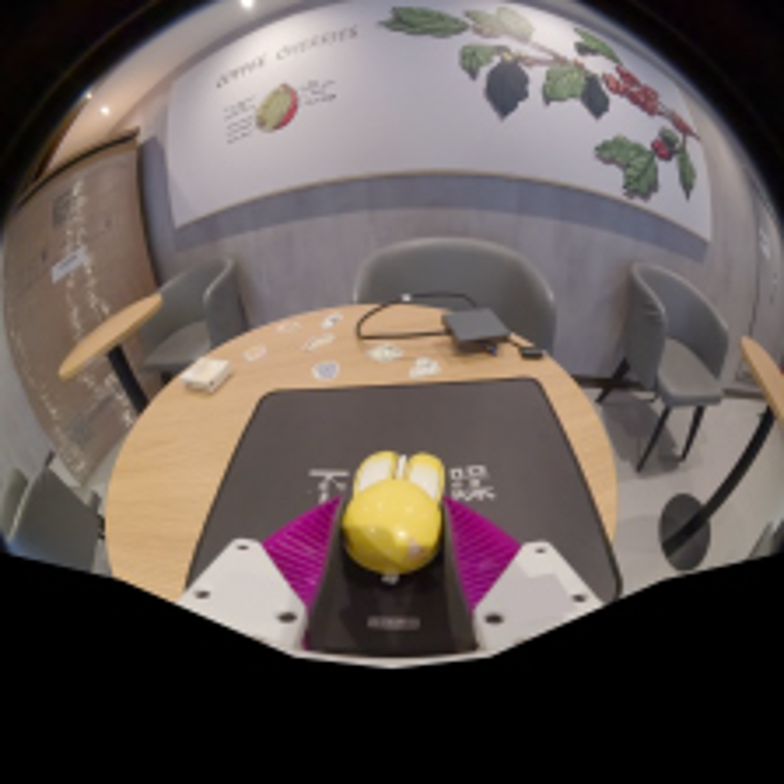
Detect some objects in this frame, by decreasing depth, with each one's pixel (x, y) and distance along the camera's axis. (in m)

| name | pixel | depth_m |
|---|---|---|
| gray chair | [201, 309] | 1.568 |
| gray chair | [498, 278] | 0.995 |
| sticker | [386, 351] | 0.381 |
| sticker | [327, 369] | 0.359 |
| black electronic device | [477, 327] | 0.353 |
| sticker | [421, 365] | 0.350 |
| round wooden table | [169, 470] | 0.242 |
| black mat | [505, 453] | 0.237 |

